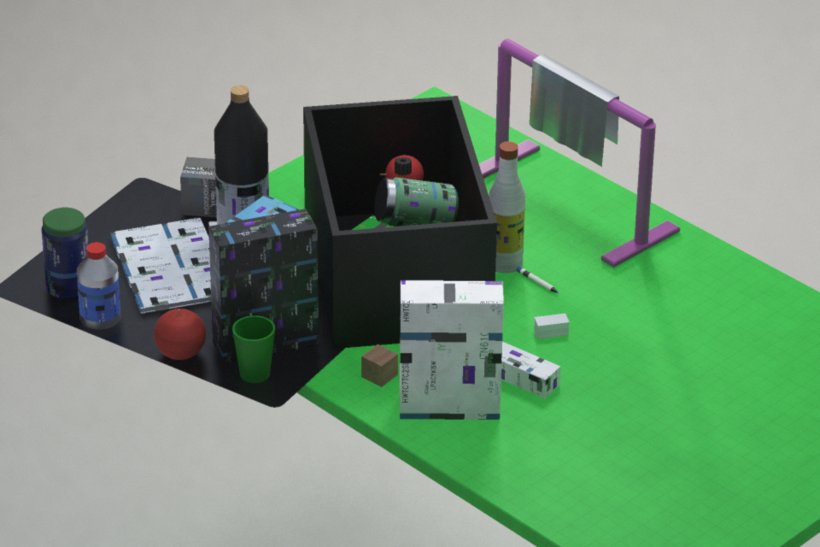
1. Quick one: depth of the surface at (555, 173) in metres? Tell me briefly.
It's roughly 5.21 m from the lens.
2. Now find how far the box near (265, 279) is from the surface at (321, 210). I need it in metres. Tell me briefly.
Estimated: 0.18 m.
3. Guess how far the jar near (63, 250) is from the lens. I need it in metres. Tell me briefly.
Somewhere near 4.83 m.
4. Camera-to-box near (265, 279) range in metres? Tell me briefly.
The depth is 4.69 m.
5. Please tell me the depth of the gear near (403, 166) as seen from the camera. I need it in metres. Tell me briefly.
About 4.92 m.
